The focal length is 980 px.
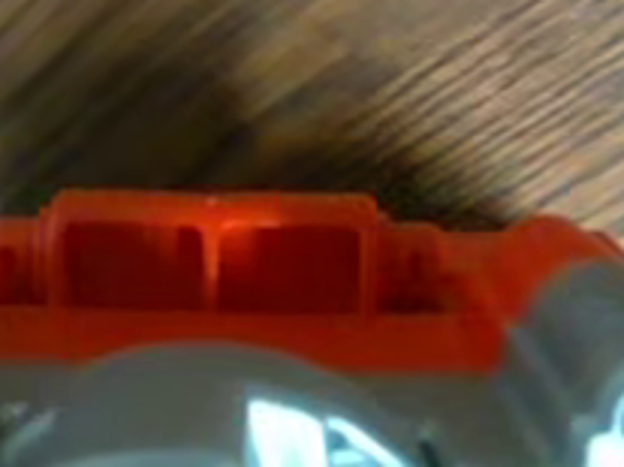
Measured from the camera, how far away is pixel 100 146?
10.5cm

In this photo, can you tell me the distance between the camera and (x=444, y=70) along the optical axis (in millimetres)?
99

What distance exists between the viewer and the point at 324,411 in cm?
6.2

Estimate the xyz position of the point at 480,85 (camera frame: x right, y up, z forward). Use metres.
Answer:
(0.016, 0.014, 0.099)

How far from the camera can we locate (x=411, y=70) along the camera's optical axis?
9.9 centimetres

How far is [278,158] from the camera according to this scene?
0.338ft

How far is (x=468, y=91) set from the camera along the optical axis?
0.325 ft

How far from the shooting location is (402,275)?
0.092 meters

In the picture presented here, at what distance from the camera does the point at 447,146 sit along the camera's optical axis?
0.330ft

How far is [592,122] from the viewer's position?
0.098 m

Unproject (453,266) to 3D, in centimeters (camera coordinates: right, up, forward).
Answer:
(1.2, -0.3, 8.7)
